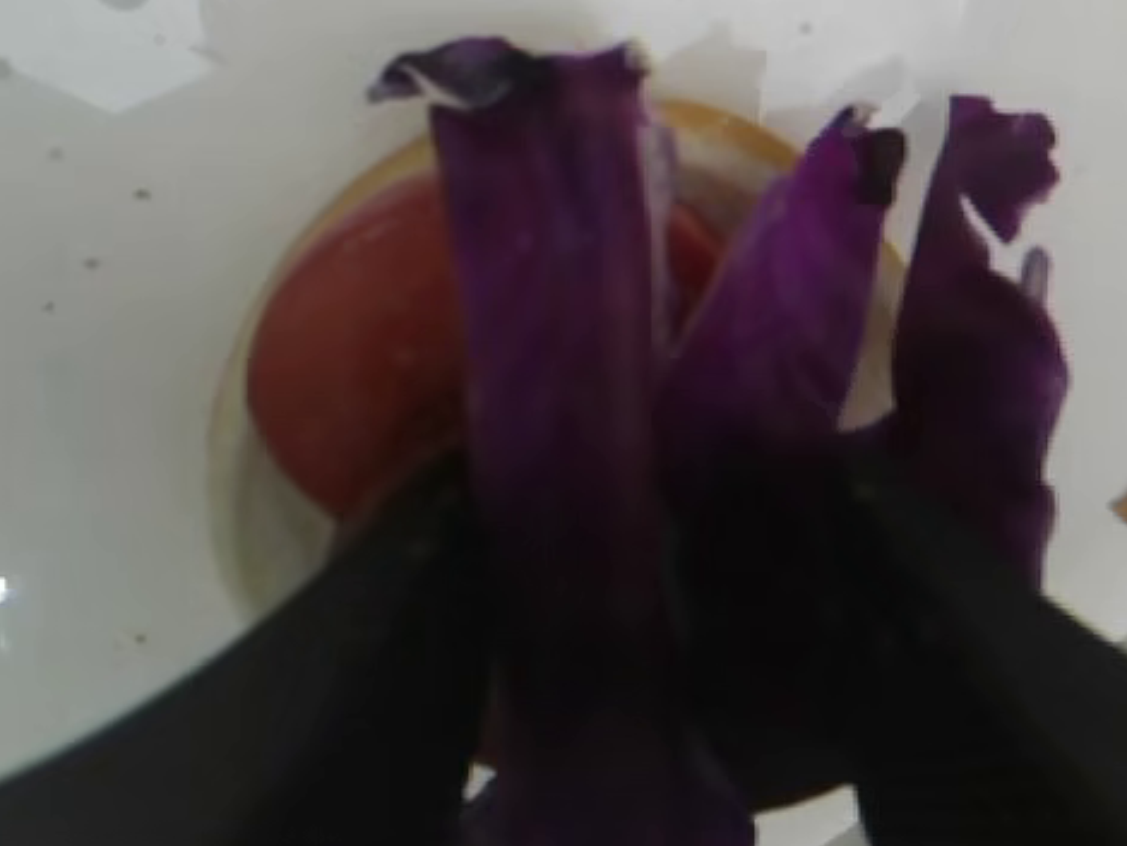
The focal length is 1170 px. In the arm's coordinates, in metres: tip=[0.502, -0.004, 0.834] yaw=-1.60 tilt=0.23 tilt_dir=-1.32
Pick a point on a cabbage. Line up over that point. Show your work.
Cabbage: pixel (700, 539)
Spot straight below the gripper: (663, 536)
Offset right in the picture ≈ 0.002 m
Offset up in the picture ≈ 0.002 m
Picture right, in the arm's axes = (cos(yaw), sin(yaw)) = (cos(-1.60), sin(-1.60)) = (-0.029, -1.000)
Picture up, in the arm's axes = (-sin(yaw), cos(yaw)) = (1.000, -0.029)
Move = offset right × picture right + offset up × picture up = 0.002 × (-0.029, -1.000) + 0.002 × (1.000, -0.029) = (0.002, -0.002) m
Goal = tip + move = (0.502, -0.004) + (0.002, -0.002) = (0.504, -0.006) m
Distance to move = √(0.002² + (-0.002)²) = 0.003 m
Lined up to begin with (within 0.02 m)? 0.003 < 0.02, so yes
